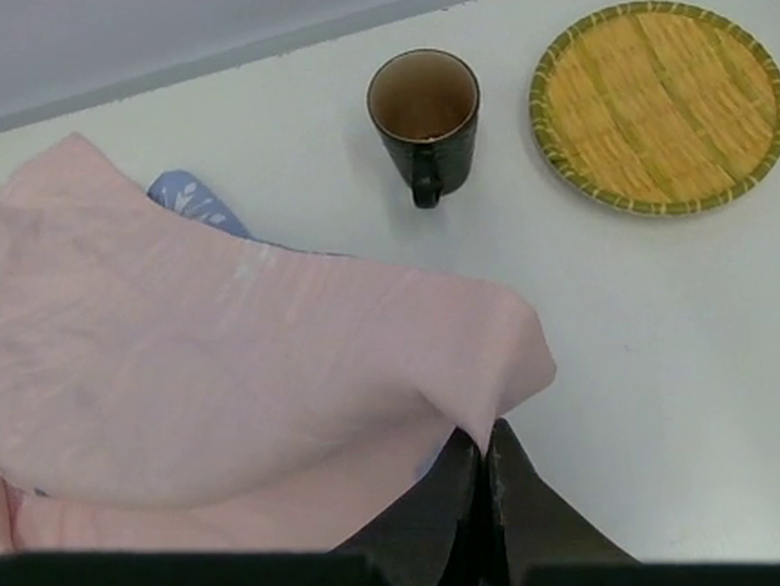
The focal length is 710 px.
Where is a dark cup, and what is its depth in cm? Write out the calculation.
Position in the image: (425, 93)
Edge pixels: (385, 146), (479, 99)
Span in the image = √((479 − 385)² + (146 − 99)²) = 105 px
Real span ≈ 6.4 cm
Depth = focal length × real span ÷ span in the image = 710 × 6.4 ÷ 105 = 43.3 cm
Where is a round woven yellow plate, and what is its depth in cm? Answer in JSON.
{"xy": [659, 102], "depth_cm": 50.1}
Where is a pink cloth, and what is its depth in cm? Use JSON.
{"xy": [195, 387], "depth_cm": 40.4}
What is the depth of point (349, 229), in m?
0.486
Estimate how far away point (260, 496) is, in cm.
38.7
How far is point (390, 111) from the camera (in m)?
0.451
